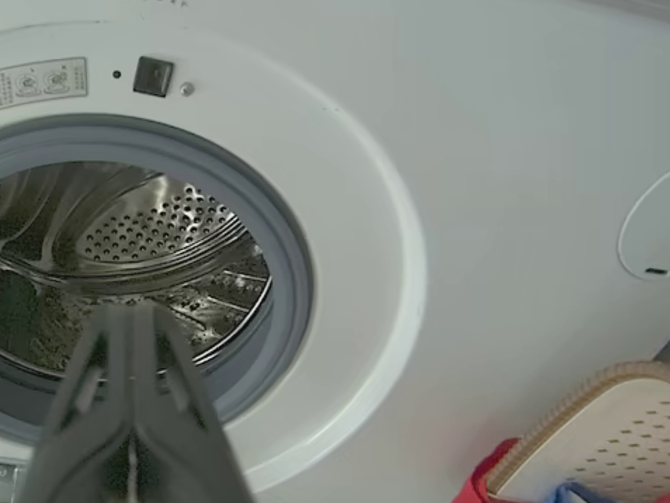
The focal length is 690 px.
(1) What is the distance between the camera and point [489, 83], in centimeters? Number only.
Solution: 46.1
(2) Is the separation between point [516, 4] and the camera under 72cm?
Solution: yes
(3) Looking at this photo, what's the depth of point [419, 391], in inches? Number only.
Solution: 24.3
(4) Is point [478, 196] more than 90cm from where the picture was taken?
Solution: no
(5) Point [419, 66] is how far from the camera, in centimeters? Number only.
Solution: 44.1
